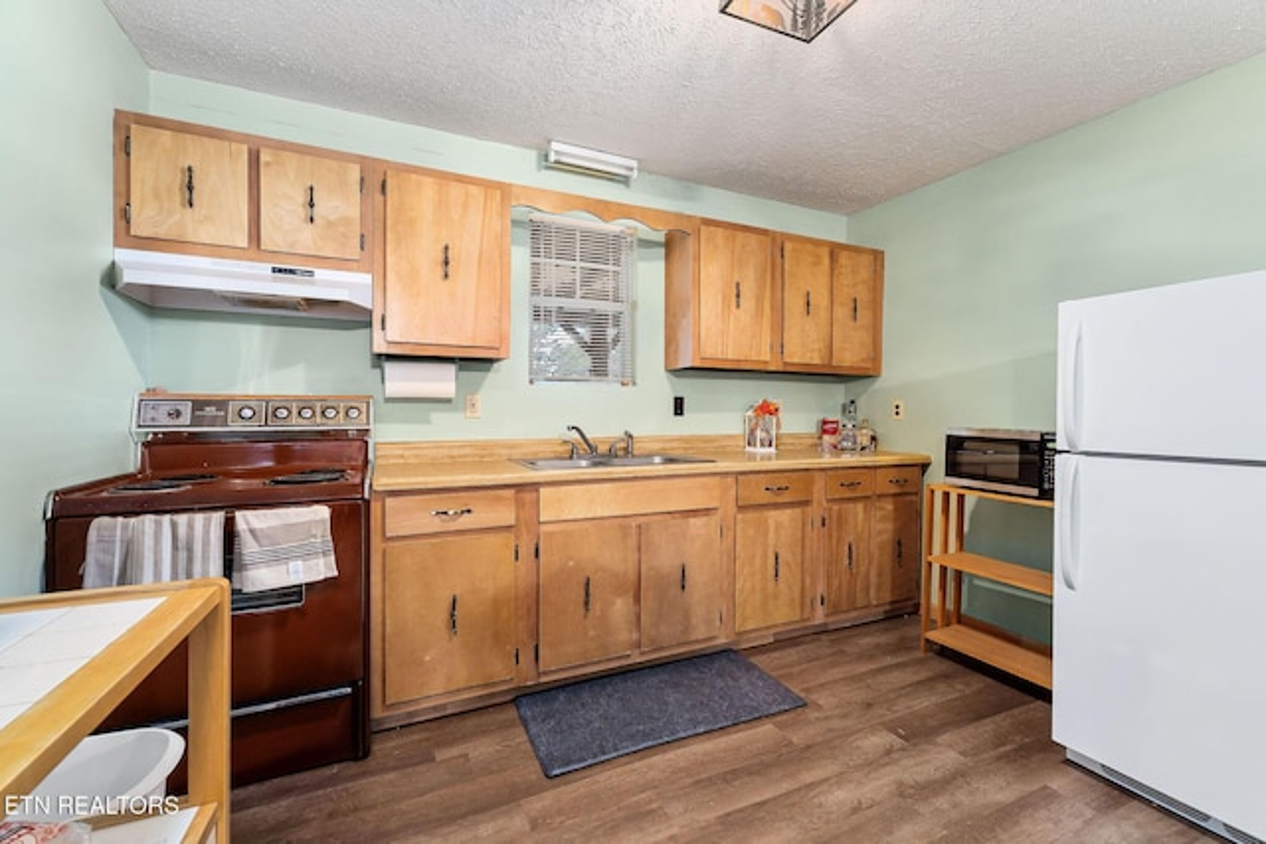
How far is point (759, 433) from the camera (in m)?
3.279
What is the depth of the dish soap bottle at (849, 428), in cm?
342.2
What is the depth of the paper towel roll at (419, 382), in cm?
238.1
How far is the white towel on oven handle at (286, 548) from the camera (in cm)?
161.7
